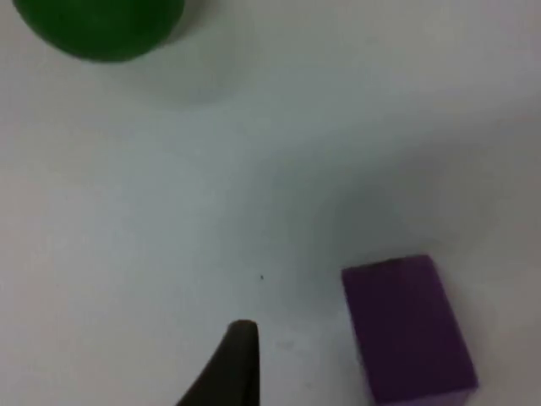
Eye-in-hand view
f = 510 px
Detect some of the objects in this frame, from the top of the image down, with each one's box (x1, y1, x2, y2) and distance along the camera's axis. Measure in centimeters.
1. green round object: [14, 0, 184, 61], 12.6 cm
2. purple rectangular block: [342, 255, 478, 406], 14.5 cm

